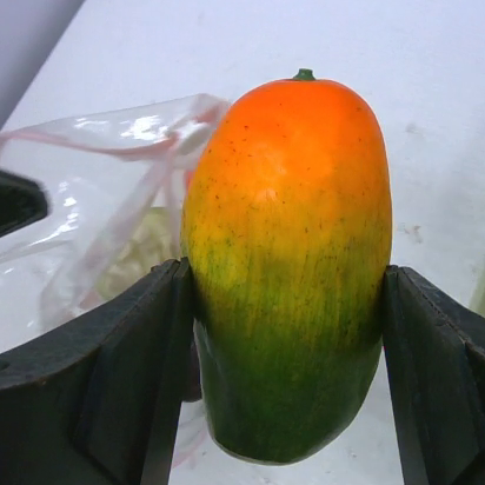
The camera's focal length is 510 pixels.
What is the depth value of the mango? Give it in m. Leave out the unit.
0.122
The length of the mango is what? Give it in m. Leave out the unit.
0.106
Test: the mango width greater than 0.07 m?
No
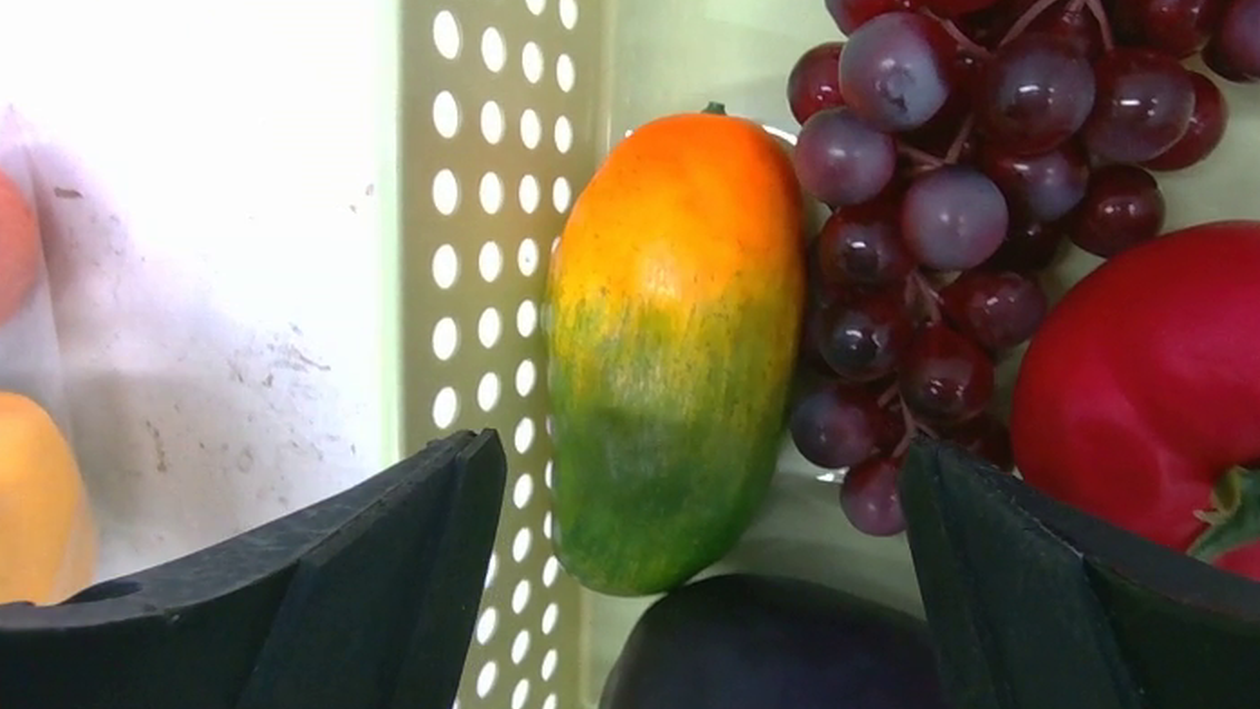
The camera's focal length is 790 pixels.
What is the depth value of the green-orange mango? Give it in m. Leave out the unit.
0.166
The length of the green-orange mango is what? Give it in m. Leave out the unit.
0.111
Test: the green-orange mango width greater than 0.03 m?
Yes
